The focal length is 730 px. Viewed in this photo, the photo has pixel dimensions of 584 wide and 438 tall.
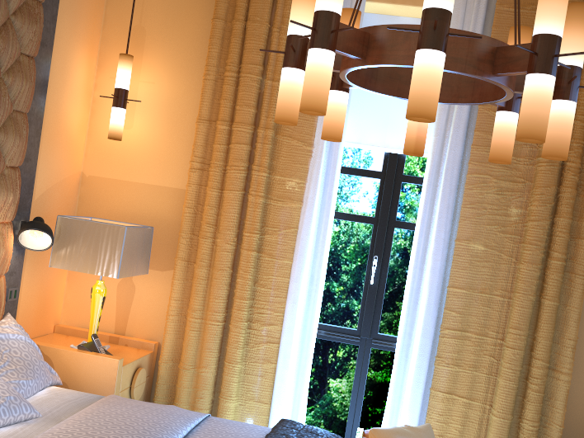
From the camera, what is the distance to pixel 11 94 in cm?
372

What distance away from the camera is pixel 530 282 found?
4184 millimetres

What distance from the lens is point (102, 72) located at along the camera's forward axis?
4.81m

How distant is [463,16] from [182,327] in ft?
8.31

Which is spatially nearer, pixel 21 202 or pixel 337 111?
pixel 337 111

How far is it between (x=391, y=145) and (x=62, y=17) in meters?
2.15

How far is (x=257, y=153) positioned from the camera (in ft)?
14.6

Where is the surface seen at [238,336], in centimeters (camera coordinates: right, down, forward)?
(-32, 72, 442)

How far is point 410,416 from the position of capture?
14.2 feet

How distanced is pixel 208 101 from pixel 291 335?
152 centimetres

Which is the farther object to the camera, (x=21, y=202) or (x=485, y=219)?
(x=485, y=219)

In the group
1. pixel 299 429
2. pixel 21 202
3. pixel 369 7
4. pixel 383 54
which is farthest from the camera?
pixel 369 7

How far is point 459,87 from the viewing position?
2869 mm

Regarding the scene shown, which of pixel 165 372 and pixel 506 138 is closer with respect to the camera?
pixel 506 138

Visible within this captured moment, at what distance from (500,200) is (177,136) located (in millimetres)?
2043

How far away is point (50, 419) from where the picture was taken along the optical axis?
3.30 m

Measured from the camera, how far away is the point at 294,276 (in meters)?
4.44

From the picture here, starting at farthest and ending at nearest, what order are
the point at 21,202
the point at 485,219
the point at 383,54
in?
1. the point at 485,219
2. the point at 21,202
3. the point at 383,54

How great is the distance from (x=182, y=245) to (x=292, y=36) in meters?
2.11

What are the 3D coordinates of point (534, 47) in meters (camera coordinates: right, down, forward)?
(0.73, -0.52, 2.24)

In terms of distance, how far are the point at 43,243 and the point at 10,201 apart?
36cm

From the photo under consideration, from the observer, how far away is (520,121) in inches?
88.5

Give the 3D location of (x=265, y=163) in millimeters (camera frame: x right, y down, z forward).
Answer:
(-163, -333, 4434)
